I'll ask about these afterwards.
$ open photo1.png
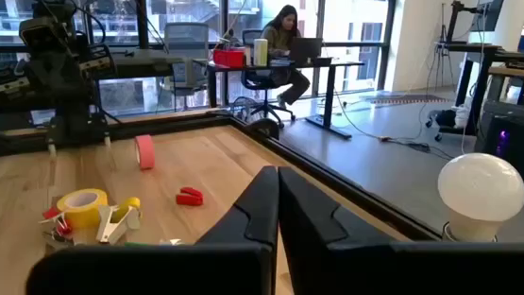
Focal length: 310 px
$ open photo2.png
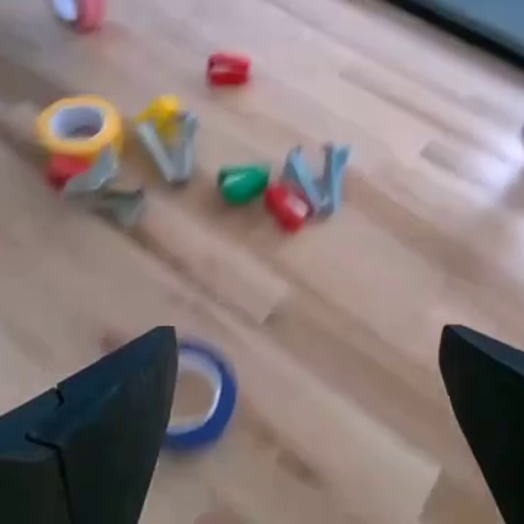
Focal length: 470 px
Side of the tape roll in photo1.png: left.
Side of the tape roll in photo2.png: left.
